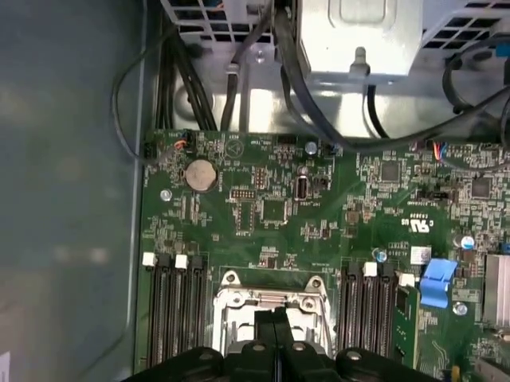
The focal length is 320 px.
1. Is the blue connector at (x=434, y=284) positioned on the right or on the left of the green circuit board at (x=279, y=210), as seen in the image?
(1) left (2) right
2
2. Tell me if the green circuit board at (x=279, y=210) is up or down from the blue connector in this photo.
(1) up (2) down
1
